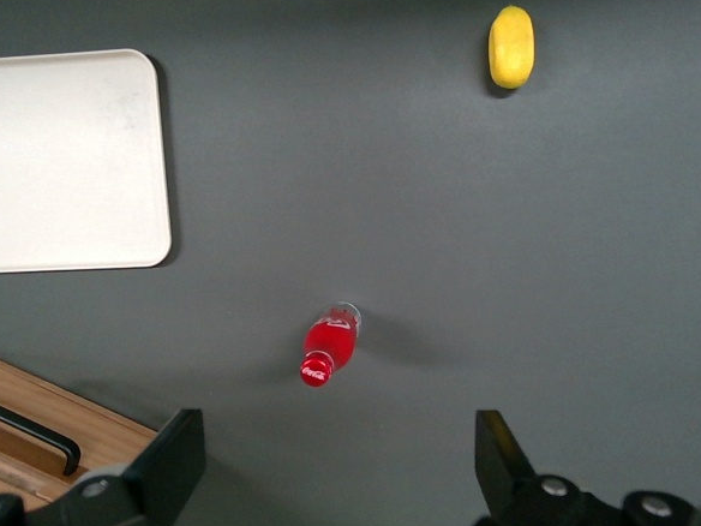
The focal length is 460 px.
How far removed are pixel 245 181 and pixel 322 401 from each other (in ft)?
0.999

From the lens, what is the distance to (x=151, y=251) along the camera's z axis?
615 millimetres

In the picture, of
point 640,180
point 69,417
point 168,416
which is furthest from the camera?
point 168,416

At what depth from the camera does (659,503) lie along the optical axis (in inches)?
3.42

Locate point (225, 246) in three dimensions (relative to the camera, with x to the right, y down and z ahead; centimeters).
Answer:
(-16.3, -2.1, 60.6)

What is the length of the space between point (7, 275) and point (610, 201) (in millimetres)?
794

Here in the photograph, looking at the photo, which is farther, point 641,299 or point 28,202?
point 28,202

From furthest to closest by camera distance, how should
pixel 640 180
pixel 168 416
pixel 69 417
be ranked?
pixel 168 416
pixel 69 417
pixel 640 180

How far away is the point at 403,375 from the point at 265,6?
49.3 centimetres

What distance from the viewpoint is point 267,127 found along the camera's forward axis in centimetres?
58.1

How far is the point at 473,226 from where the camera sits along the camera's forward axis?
1.880 ft

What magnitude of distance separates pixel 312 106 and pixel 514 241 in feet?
0.991

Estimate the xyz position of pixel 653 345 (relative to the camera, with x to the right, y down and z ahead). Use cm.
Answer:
(38.5, 10.5, 57.2)

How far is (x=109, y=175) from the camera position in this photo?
60.7 cm

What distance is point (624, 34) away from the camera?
533 mm

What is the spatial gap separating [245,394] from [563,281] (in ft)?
1.444

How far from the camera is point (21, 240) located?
62.7 cm

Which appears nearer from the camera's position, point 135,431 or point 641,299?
point 641,299

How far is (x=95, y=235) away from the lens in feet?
2.028

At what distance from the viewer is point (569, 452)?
59.6 centimetres

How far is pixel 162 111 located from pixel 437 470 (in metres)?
0.589

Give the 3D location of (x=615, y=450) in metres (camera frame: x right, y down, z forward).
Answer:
(0.346, 0.246, 0.591)

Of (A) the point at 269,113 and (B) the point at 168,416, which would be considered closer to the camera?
(A) the point at 269,113
